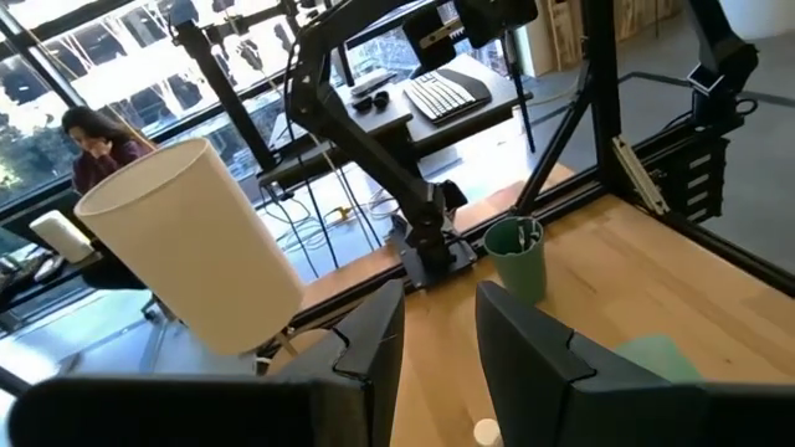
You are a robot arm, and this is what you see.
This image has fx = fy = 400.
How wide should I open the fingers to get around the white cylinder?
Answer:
15.1 centimeters
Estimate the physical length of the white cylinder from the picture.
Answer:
28.2 centimeters
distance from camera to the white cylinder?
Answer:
43.4 centimeters
